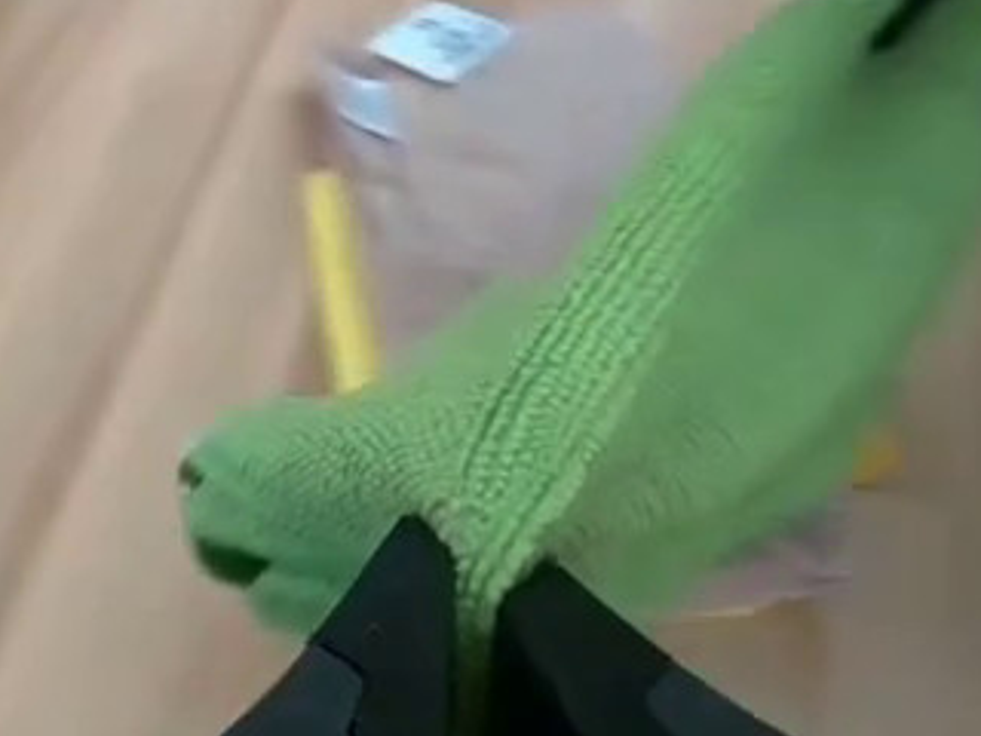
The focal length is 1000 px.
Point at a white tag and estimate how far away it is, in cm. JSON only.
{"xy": [446, 38], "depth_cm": 38.6}
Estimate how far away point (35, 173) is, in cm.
35.2
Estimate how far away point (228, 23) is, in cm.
38.9
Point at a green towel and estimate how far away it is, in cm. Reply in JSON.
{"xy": [602, 452], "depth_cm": 10.9}
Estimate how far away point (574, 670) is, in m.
0.072
